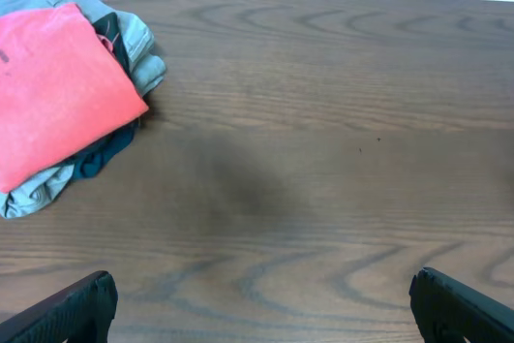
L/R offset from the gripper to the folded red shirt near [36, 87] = left by 228 mm
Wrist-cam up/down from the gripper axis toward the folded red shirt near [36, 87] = up
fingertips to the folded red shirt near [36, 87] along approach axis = 246 mm
